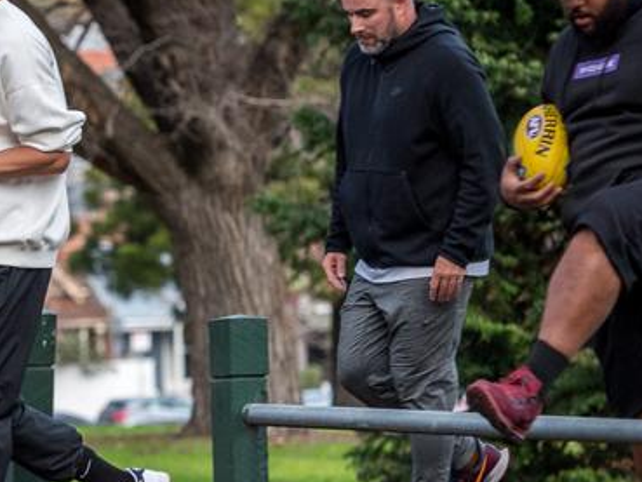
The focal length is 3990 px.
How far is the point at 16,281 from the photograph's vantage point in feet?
41.0

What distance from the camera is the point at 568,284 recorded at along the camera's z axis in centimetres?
1036

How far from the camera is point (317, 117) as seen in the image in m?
30.0

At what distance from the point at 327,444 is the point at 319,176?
5.59 meters

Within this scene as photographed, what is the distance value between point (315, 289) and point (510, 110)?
30.9 m

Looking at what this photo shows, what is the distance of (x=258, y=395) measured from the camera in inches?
481

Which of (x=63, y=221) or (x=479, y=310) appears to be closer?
(x=63, y=221)

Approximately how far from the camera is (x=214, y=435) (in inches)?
483

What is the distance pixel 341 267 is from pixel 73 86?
25.1 meters

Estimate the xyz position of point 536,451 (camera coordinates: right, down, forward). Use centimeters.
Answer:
(150, 146, 2776)

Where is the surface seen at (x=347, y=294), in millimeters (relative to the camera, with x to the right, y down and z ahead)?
(92, 190, 14055)

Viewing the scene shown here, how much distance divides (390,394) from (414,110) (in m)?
1.04

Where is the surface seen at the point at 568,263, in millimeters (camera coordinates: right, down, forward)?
(645, 59, 10449)

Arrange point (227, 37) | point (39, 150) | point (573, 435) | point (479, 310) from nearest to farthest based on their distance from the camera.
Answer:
point (573, 435) < point (39, 150) < point (479, 310) < point (227, 37)

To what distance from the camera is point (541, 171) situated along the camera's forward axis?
11.1m

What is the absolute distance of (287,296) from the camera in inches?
1797

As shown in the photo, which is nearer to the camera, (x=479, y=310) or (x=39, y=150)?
(x=39, y=150)

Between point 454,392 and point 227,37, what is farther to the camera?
point 227,37

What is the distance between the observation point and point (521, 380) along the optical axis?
33.3 feet

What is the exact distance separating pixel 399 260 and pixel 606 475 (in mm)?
14500

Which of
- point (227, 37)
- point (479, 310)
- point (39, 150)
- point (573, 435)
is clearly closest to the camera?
point (573, 435)

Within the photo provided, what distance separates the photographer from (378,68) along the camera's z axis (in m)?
13.7

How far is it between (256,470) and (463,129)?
1549 millimetres
